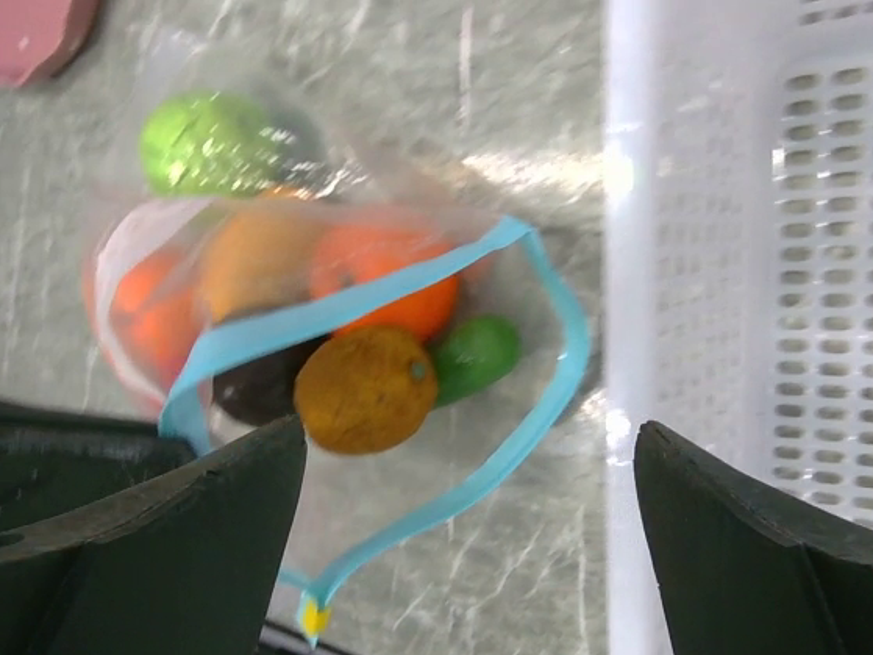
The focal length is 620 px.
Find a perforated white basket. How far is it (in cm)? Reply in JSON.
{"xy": [792, 144], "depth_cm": 24.3}
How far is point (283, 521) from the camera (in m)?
0.136
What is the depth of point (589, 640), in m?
0.334
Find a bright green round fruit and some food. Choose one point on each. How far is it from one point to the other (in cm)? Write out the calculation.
Bright green round fruit: pixel (210, 144), depth ≈ 30.9 cm
Food: pixel (366, 390), depth ≈ 25.4 cm
Offset in the image plane ≈ 15.1 cm
Depth offset = 30.9 - 25.4 = 5.5 cm
Distance = √(offset in the image plane² + depth offset²) = √(15.1² + 5.5²) = 16.1 cm
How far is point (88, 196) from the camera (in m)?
0.439
